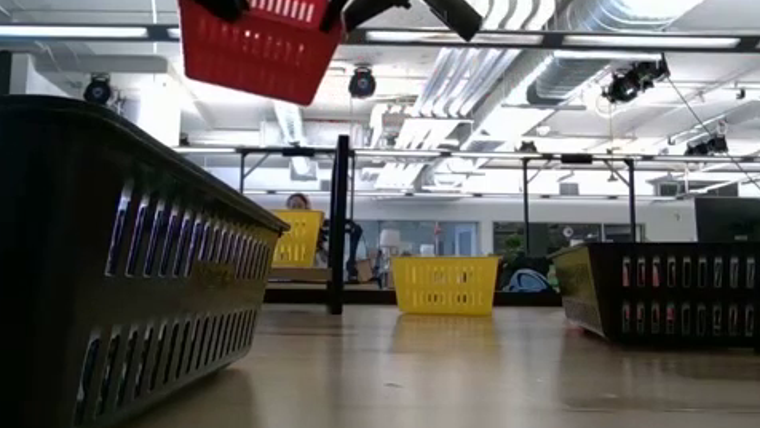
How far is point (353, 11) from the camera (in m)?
0.400
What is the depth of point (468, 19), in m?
0.400
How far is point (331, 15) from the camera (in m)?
0.405
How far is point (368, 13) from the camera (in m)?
0.400
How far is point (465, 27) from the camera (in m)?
0.403
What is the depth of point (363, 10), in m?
0.399
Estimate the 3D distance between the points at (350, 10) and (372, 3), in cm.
2.1
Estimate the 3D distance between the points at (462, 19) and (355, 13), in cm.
8.2
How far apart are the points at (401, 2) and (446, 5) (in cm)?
3.4
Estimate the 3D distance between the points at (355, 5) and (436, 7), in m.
0.067
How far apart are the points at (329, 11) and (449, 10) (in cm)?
9.1
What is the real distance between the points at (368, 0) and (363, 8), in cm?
0.7
